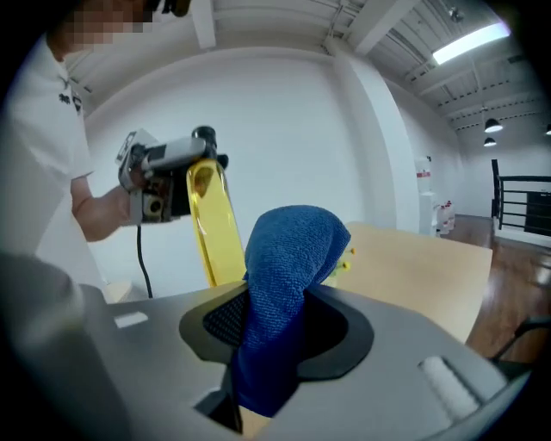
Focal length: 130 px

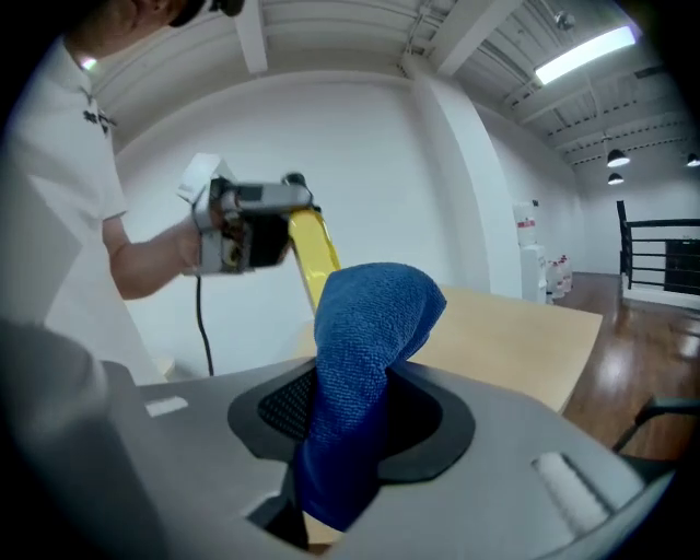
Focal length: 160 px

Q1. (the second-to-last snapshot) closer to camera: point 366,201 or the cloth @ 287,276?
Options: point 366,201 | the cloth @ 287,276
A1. the cloth @ 287,276

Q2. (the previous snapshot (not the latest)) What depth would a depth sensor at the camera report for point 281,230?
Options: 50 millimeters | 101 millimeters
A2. 101 millimeters

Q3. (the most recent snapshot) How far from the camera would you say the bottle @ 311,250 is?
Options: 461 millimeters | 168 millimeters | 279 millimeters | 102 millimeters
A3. 168 millimeters

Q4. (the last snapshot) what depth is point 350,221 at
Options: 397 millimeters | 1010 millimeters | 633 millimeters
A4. 1010 millimeters

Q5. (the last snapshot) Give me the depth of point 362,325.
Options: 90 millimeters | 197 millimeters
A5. 90 millimeters

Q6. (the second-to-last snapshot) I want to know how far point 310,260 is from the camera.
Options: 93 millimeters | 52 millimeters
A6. 93 millimeters

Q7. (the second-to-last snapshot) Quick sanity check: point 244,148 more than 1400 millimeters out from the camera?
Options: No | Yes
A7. No

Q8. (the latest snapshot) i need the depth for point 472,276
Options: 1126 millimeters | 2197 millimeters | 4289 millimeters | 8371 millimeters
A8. 1126 millimeters

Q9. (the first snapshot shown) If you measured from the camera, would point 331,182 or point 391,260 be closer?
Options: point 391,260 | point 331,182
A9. point 391,260

